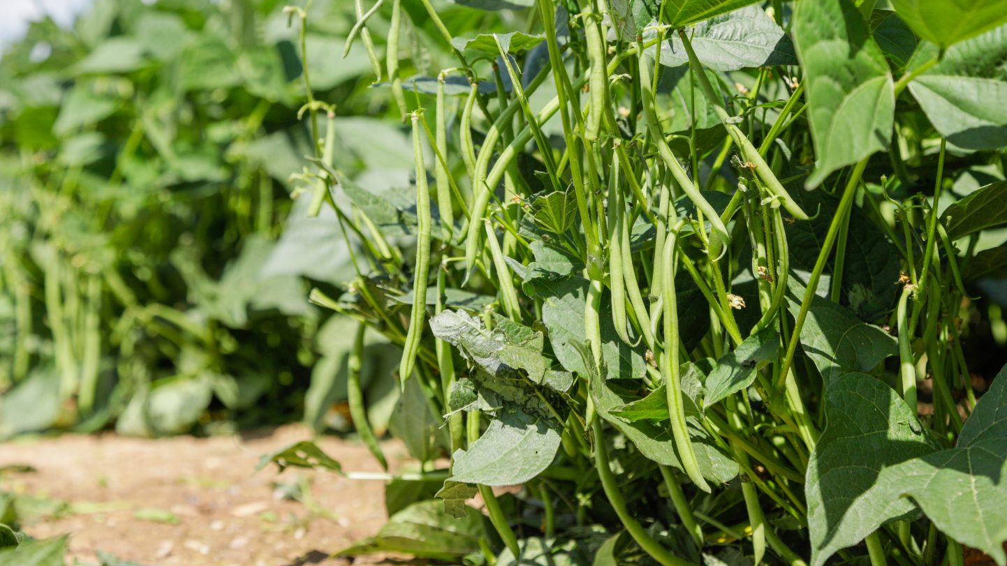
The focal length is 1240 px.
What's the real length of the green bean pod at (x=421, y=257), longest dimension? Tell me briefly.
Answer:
It's about 136 millimeters long.
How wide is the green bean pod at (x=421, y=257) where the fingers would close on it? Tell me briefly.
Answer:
Something like 7 millimeters.
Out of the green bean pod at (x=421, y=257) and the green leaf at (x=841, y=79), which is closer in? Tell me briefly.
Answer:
Going with the green leaf.
